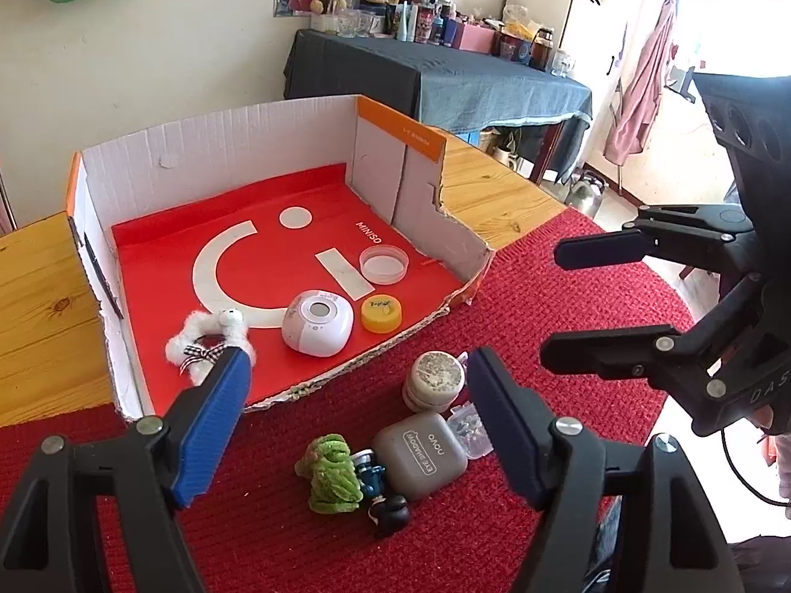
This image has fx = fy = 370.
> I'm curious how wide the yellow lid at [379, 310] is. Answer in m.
0.029 m.
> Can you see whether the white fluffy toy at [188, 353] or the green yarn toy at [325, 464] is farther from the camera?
The white fluffy toy.
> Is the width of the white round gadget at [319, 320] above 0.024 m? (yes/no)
Yes.
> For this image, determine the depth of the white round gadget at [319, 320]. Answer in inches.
9.3 in.
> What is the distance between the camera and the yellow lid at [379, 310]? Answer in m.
0.264 m.
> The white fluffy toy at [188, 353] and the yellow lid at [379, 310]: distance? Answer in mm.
136 mm.
